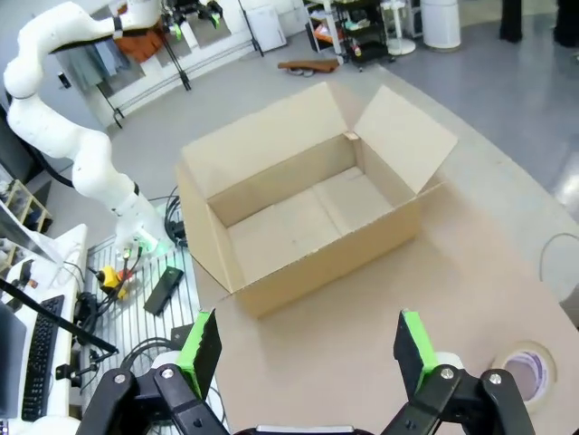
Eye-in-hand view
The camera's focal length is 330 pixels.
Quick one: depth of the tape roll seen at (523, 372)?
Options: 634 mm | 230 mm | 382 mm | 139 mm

382 mm

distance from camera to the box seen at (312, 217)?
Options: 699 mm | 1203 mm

699 mm

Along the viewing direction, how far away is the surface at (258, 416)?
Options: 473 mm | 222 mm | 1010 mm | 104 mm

473 mm

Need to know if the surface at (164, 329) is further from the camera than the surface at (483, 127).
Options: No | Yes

No

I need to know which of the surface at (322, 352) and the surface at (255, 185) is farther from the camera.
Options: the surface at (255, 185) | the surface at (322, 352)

the surface at (255, 185)

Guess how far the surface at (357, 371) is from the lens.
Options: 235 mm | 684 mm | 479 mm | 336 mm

479 mm

